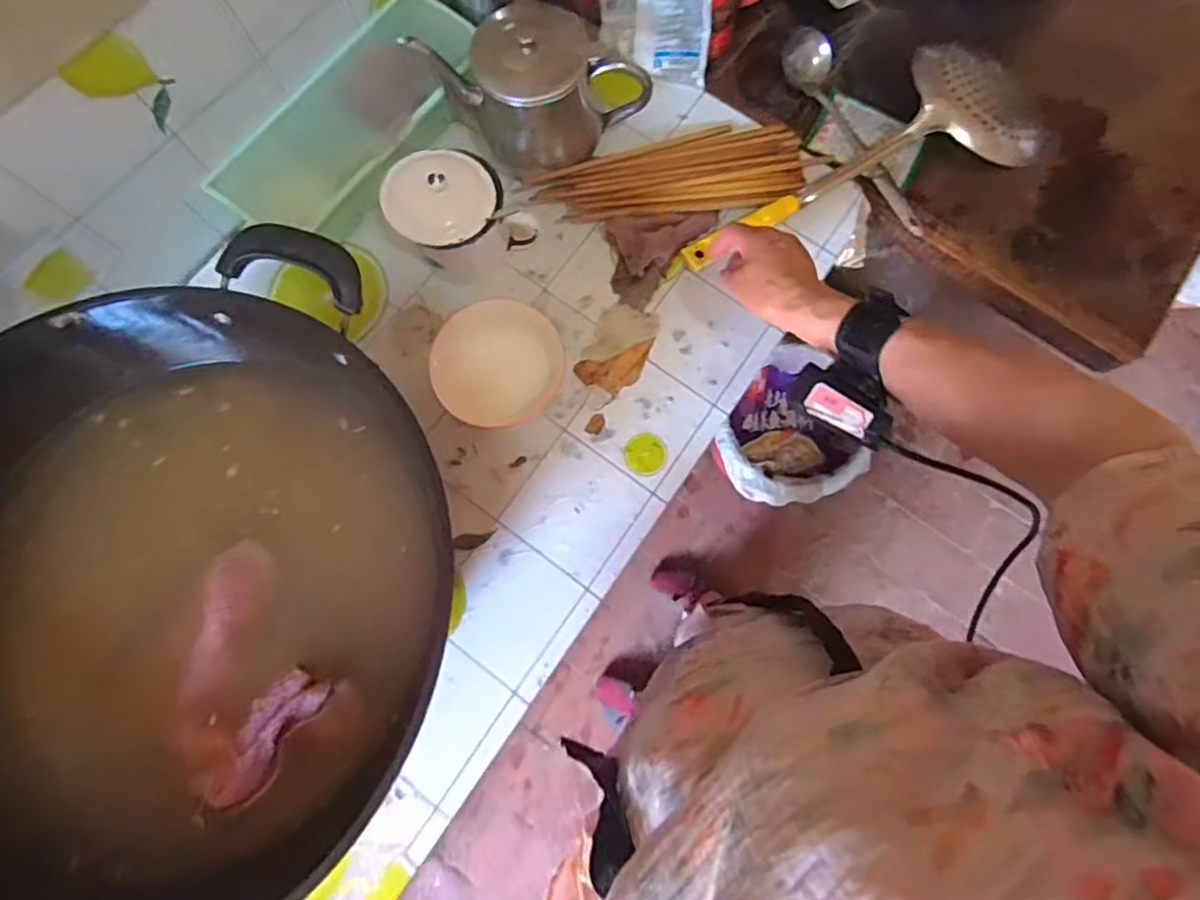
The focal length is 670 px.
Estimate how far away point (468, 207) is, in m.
0.575
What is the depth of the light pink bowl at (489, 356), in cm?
61.5
